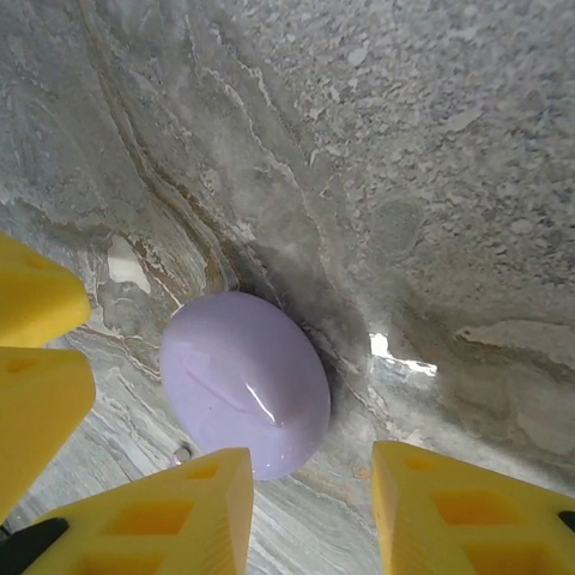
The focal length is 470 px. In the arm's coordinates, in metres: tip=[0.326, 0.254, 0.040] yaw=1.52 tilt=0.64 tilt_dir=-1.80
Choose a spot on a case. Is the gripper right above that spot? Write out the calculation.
Case: at (244, 381)
Where the gripper would land: (369, 407)
Error right in the picture: about -0.021 m
Error up in the picture: about 0.010 m
Picture right, in the arm's axes = (cos(yaw), sin(yaw)) = (cos(1.52), sin(1.52)) = (0.051, 0.999)
Picture up, in the arm's axes = (-sin(yaw), cos(yaw)) = (-0.999, 0.051)
Move = error right * picture right + error up * picture up = -0.021 * (0.051, 0.999) + 0.010 * (-0.999, 0.051) = (-0.011, -0.020) m
Goal = tip + move = (0.326, 0.254) + (-0.011, -0.020) = (0.315, 0.234) m
Length of the move = sqrt((-0.011)^2 + (-0.020)^2) = 0.023 m
Lined up (within 0.02 m)? 0.023 >= 0.02, so no
